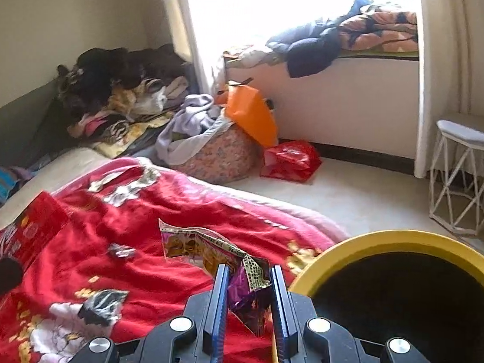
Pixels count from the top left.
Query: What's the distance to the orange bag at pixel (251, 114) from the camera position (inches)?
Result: Approx. 59.4 inches.
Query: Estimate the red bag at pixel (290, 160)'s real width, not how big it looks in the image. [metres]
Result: Approx. 0.361 metres.
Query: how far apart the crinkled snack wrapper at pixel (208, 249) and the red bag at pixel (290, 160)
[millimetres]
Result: Approx. 1427 millimetres.
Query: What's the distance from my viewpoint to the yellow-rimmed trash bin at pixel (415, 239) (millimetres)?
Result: Approx. 279 millimetres.
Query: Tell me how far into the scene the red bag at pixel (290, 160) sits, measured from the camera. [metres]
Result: Approx. 1.509 metres.
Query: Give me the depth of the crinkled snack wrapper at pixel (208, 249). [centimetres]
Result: Approx. 13.6 centimetres.
